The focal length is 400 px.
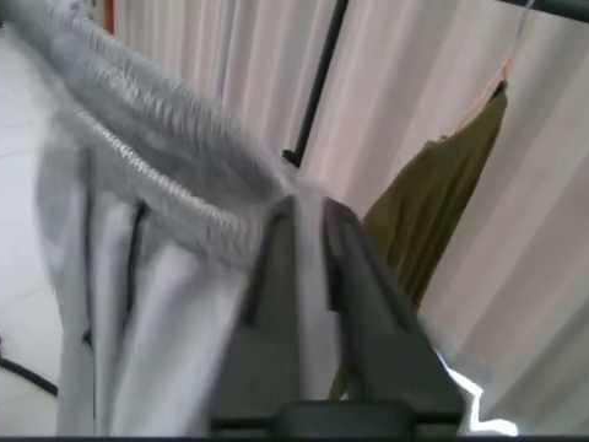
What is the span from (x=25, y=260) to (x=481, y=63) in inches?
63.37

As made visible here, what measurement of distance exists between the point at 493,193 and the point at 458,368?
0.61 m

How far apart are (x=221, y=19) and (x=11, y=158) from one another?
1.25 meters

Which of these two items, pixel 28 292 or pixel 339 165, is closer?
pixel 28 292

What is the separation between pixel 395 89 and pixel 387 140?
0.17 metres

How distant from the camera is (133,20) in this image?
2648 mm

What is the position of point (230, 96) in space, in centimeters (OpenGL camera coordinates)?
(-32.1, 61.9, -196.3)

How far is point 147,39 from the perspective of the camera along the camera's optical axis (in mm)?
2533

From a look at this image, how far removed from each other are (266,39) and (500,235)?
1.21m

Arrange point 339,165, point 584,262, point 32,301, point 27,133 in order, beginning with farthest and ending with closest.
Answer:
point 27,133, point 339,165, point 32,301, point 584,262

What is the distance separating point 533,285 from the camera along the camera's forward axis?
3.620ft

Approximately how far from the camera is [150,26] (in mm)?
2462

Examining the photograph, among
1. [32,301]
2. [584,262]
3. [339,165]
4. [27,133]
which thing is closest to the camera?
[584,262]

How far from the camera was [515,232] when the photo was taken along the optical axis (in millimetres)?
1110

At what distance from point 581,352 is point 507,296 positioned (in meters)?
0.21

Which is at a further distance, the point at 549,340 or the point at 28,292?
the point at 28,292

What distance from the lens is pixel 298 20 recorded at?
1.55m

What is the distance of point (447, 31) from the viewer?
1133mm

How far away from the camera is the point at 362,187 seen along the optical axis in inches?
58.97

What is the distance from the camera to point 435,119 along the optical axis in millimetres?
1229

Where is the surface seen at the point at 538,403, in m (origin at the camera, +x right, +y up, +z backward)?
(0.679, -0.509, -1.124)

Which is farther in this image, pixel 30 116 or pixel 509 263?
pixel 30 116

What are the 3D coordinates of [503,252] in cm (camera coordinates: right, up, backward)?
(59.3, -8.9, -114.8)
